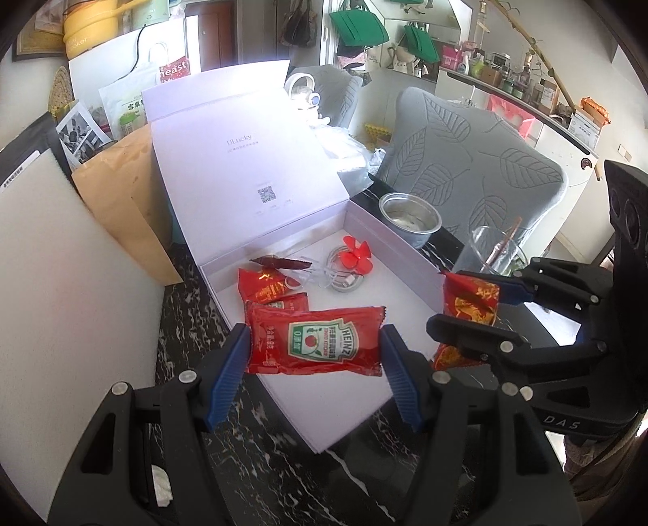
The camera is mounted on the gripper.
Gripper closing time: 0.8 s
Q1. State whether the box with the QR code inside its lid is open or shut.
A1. The box is open.

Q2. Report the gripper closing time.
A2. 0.8 s

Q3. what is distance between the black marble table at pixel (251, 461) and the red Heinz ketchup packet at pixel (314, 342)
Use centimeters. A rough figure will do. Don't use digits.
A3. eighteen centimetres

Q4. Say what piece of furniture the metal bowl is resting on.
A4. The metal bowl is on the black marbled table.

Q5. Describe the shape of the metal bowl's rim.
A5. Round

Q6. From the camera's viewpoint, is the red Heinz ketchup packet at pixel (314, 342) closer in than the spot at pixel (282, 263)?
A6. yes

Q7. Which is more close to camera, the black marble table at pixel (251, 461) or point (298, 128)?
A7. the black marble table at pixel (251, 461)

